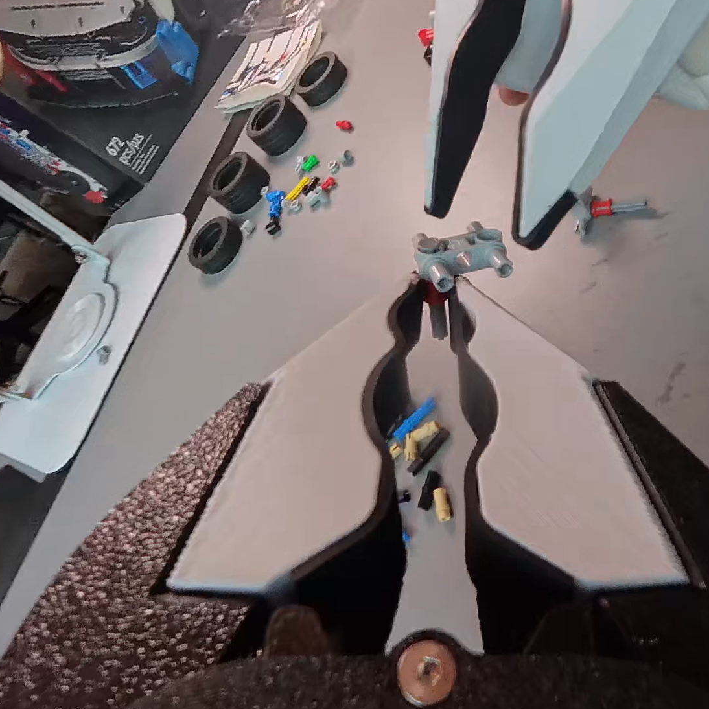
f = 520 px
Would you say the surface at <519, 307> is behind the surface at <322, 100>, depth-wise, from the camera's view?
No
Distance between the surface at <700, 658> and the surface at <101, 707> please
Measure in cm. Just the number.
6.2
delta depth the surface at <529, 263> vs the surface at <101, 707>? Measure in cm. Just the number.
16.8
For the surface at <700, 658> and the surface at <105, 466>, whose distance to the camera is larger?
surface at <105, 466>
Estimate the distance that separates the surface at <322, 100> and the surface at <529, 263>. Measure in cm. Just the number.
26.2
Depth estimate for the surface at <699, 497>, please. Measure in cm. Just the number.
6.8
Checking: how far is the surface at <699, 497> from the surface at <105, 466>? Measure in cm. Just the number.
38.8
